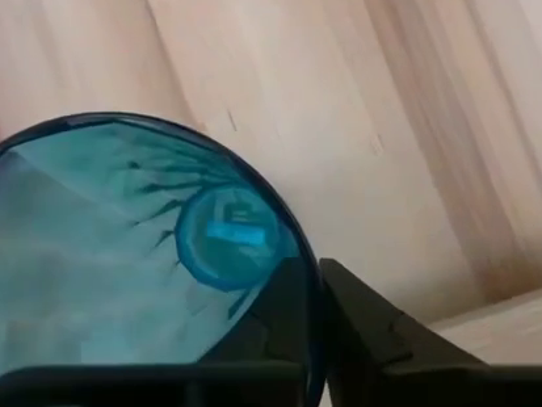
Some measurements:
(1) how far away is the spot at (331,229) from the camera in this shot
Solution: 236 millimeters
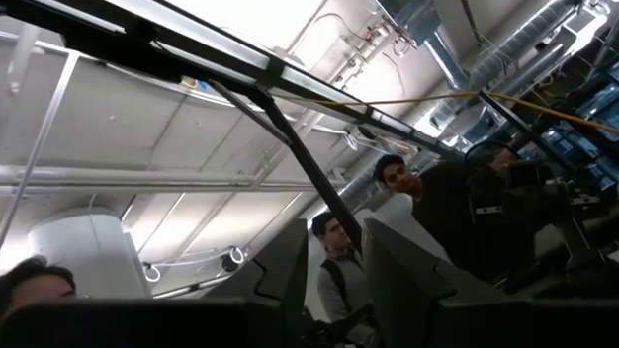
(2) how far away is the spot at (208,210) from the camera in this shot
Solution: 3471 millimeters
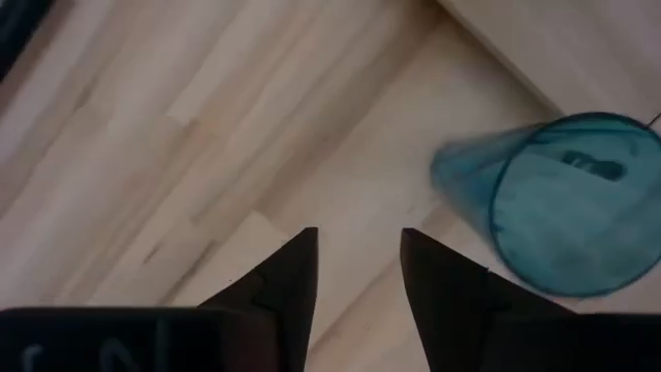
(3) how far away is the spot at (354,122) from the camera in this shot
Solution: 309 millimeters
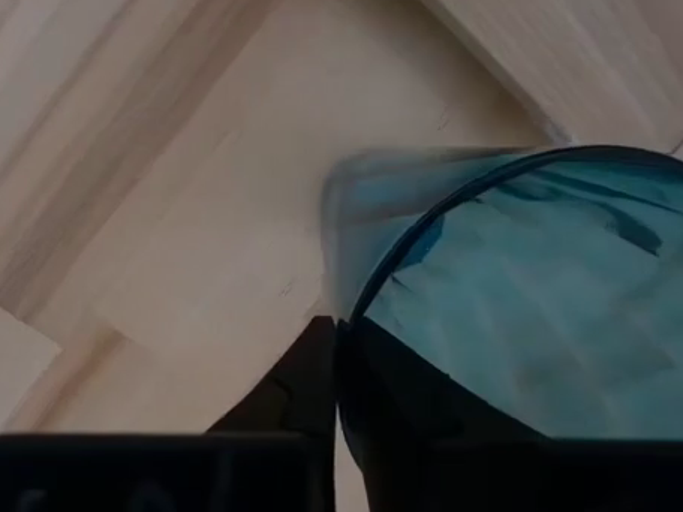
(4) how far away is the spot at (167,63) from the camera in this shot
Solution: 220 millimeters
